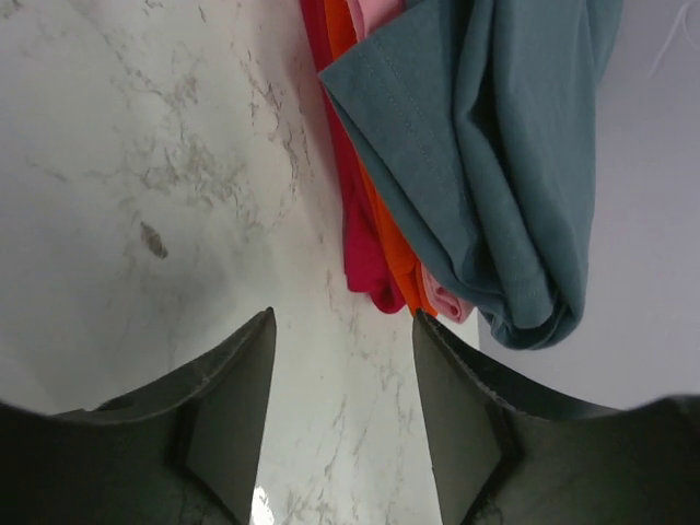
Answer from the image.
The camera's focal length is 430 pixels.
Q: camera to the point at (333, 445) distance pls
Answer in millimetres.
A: Around 222 millimetres.
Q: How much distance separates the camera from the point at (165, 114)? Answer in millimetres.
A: Around 130 millimetres.
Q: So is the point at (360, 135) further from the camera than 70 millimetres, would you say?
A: Yes.
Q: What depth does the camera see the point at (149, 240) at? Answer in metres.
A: Around 0.129 metres.
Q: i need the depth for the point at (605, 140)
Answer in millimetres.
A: Around 351 millimetres.
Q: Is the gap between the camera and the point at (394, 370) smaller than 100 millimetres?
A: No.
